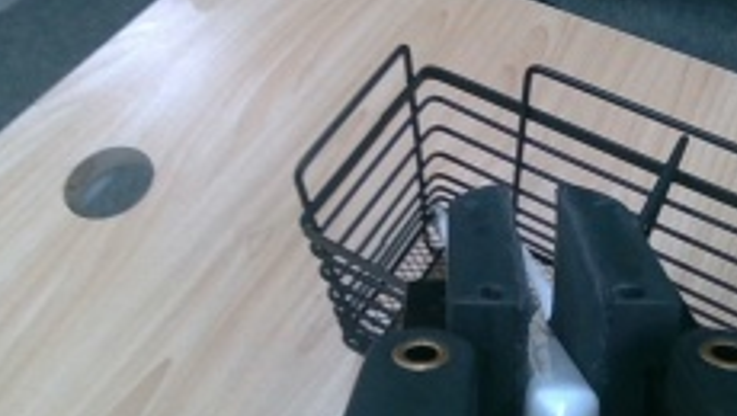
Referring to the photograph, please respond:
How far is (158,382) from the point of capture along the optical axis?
34.3cm

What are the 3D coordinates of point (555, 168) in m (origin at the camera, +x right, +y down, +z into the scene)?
(0.107, -0.023, 0.386)

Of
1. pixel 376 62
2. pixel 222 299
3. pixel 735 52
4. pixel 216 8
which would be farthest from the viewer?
pixel 735 52

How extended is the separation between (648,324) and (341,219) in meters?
0.312

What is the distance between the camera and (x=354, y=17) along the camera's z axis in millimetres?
469

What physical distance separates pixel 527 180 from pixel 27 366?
0.880 ft

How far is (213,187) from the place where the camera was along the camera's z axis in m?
0.404

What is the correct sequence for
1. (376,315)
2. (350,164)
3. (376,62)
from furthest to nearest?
(376,62) > (376,315) > (350,164)

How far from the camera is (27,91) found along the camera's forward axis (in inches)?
52.52

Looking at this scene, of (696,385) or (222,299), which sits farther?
(222,299)

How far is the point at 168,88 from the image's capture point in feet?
1.477

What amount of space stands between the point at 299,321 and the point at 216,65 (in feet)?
0.631

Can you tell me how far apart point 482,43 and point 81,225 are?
0.260 meters

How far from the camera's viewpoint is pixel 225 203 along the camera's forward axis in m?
0.396

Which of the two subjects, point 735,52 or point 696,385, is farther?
point 735,52

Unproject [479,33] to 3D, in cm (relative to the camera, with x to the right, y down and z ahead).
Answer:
(7.3, -11.4, 44.9)

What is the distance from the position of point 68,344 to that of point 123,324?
0.086 ft

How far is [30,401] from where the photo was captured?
34.6cm

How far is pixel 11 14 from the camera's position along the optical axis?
1465 millimetres

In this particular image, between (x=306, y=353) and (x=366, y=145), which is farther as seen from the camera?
(x=306, y=353)

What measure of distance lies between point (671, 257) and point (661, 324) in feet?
0.979

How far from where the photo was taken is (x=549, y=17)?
449 mm

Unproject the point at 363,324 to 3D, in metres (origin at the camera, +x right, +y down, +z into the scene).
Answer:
(-0.001, 0.052, 0.316)
